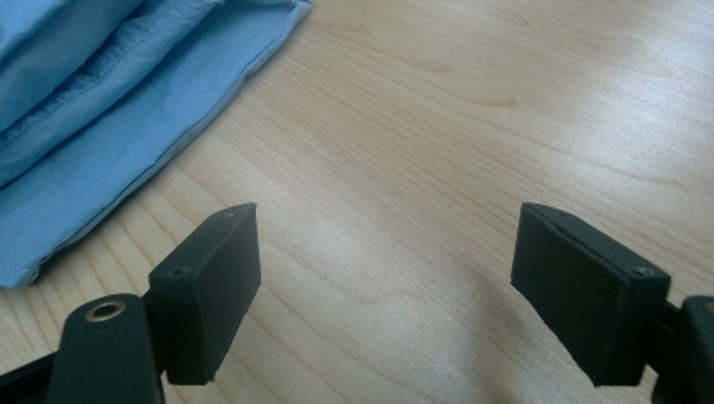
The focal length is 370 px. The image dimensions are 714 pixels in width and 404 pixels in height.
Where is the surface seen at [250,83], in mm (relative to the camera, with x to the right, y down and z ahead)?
(-47, -53, 163)

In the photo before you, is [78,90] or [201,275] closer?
[201,275]

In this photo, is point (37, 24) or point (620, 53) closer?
point (37, 24)

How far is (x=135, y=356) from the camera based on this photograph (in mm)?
50

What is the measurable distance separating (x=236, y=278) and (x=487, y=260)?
0.258 ft

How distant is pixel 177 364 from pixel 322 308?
50 mm

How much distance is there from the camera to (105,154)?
138 mm

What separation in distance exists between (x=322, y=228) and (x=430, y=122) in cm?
6.5

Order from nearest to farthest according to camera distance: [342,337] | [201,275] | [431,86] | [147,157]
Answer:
[201,275], [342,337], [147,157], [431,86]

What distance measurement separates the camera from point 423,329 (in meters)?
0.11

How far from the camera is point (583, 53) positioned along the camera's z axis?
6.86 inches

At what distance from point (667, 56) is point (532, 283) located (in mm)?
163

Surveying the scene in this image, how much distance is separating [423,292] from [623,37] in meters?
0.17

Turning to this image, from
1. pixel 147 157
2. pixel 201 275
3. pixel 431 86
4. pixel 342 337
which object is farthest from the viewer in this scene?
pixel 431 86

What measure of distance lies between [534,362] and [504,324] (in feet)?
0.04

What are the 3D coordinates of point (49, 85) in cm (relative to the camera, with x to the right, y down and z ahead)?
(-11.2, -4.3, 13.3)

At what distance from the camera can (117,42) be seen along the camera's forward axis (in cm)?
15.3

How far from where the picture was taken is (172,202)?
0.427 feet

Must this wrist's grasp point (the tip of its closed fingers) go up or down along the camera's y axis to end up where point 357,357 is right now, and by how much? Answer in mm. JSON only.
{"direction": "down", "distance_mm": 37}

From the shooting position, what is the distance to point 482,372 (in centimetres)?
10.0

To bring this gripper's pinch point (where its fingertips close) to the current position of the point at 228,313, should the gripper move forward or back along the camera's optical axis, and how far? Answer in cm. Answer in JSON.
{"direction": "back", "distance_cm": 3.9}

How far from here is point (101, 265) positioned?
0.386 feet

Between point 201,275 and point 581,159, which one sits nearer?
point 201,275

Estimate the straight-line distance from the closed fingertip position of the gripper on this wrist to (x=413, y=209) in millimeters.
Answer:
20

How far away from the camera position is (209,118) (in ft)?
0.49

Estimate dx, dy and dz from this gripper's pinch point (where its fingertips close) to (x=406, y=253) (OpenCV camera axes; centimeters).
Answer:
(0.8, 1.0, 0.7)

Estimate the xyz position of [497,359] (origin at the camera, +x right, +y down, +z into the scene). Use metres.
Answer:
(0.039, 0.044, 0.102)
